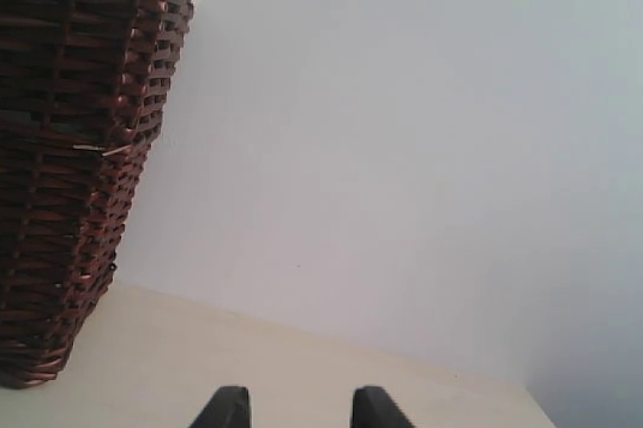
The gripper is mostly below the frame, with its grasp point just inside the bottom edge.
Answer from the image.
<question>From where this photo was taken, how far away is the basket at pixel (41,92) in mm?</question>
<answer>About 385 mm</answer>
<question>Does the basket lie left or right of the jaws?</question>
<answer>Left</answer>
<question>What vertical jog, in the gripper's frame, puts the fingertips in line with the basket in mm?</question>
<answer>Up by 41 mm</answer>
